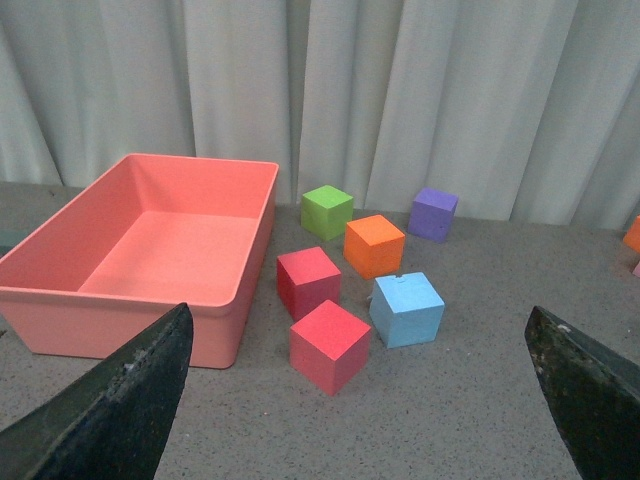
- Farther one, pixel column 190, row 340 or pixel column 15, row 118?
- Pixel column 15, row 118 is the more distant one.
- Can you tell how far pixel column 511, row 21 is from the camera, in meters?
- It's roughly 0.557 m from the lens.
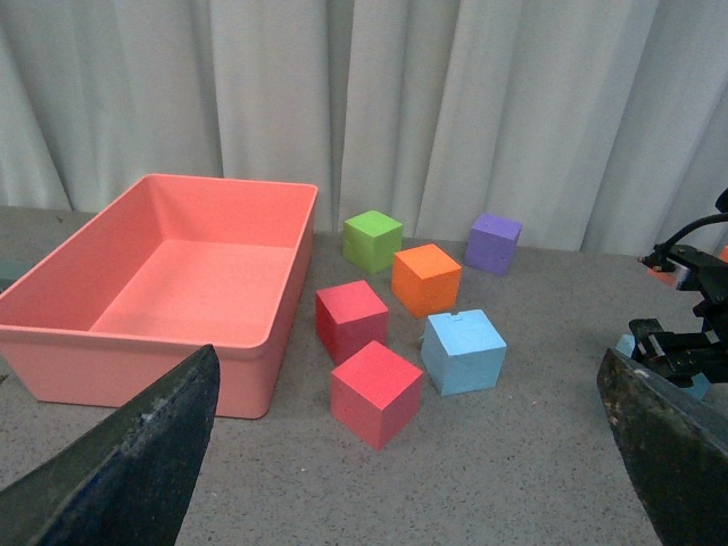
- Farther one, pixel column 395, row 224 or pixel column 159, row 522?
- Pixel column 395, row 224 is the more distant one.
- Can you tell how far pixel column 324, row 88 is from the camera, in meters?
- It's roughly 0.634 m from the lens.
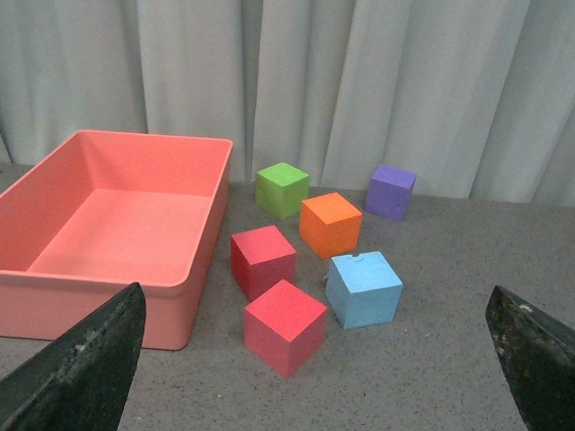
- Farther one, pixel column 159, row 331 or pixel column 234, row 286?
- Pixel column 234, row 286 is the more distant one.
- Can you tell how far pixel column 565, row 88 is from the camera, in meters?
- It's roughly 0.627 m from the lens.
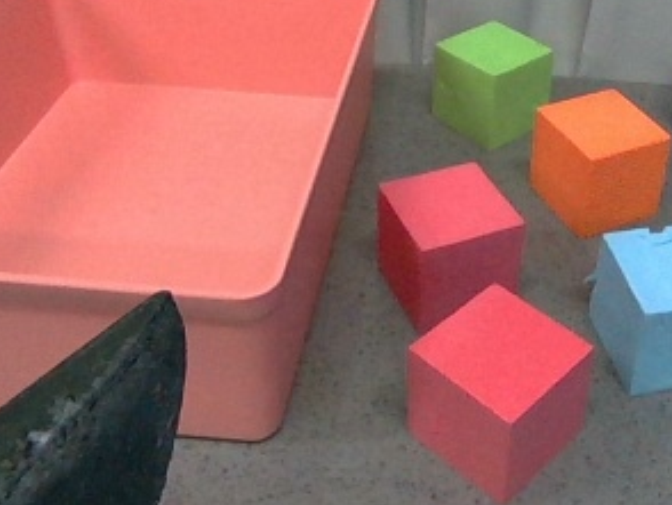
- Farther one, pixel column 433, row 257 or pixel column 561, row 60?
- Pixel column 561, row 60 is the more distant one.
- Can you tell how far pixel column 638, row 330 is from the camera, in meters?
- It's roughly 0.427 m from the lens.
